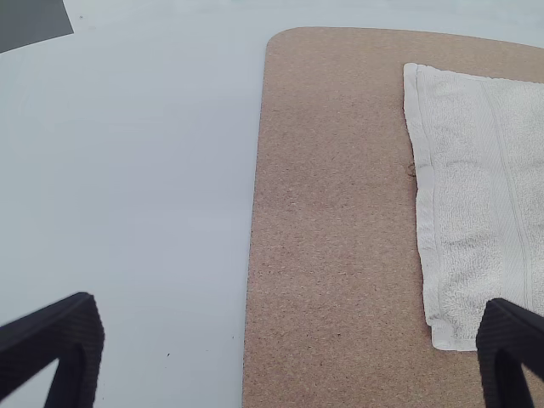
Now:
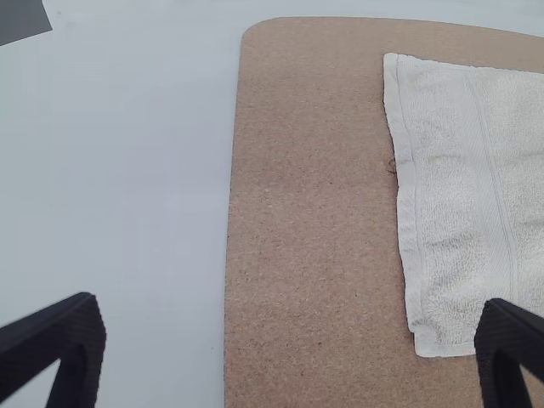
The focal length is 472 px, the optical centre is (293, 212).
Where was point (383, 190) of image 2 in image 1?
[403, 191]
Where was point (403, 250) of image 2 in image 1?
[421, 248]
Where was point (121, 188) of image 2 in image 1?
[148, 183]
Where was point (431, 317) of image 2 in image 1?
[448, 312]
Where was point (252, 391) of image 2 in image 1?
[270, 380]
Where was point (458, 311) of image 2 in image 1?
[474, 307]
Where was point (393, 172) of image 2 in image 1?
[413, 176]
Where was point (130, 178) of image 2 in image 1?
[157, 175]
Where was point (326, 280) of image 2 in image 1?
[347, 275]
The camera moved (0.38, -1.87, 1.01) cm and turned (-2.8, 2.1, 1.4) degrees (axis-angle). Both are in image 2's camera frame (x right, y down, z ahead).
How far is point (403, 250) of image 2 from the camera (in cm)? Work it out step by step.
Same point in image 1: (421, 248)
Lens distortion: small
Corrected for the turn = (421, 248) rotated by (2.8, -2.1, -1.4) degrees = (403, 222)
Disparity in y = 222 - 250 = -28 px
Pixels from centre = 222 - 212 = 10 px
Depth = (focal length · move down - pixels from centre · move ahead) / disparity = (472 · (-1.87) - 10 · 1.01) / (-28) = (-882.64 - 10.1) / (-28) = -892.74 / (-28) = 31.9 cm
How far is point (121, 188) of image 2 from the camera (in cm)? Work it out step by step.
Same point in image 1: (148, 183)
Lens distortion: too large to triangulate
Estimated depth ≈ 34.1 cm
